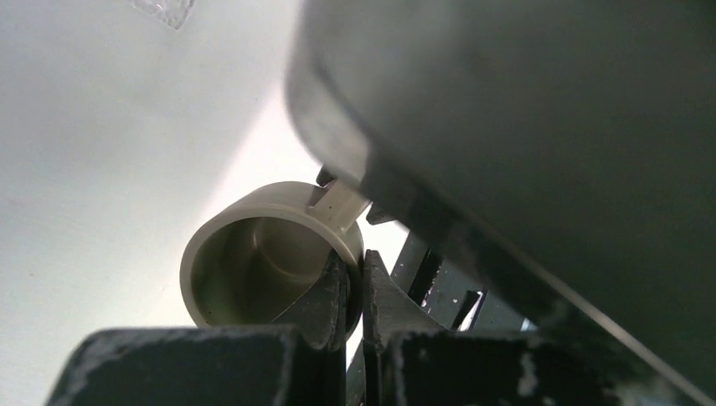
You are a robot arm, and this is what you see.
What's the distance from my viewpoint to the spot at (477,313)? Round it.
14 in.
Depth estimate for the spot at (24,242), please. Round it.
9 in.
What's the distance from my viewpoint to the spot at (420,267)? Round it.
13 in.
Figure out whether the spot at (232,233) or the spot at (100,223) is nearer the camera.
The spot at (232,233).
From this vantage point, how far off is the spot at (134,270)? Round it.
10 in.
